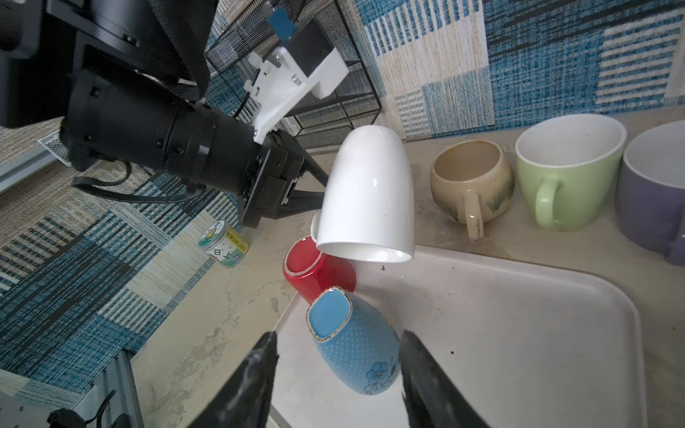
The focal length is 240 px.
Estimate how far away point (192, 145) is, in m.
0.172
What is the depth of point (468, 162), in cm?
35.3
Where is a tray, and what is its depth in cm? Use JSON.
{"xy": [538, 329], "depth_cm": 23.8}
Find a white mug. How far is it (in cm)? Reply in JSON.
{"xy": [362, 225], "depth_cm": 17.6}
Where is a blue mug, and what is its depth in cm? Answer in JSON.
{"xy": [358, 341], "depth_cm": 23.7}
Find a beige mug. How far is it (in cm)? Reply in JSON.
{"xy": [469, 164], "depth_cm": 35.4}
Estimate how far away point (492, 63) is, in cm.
43.2
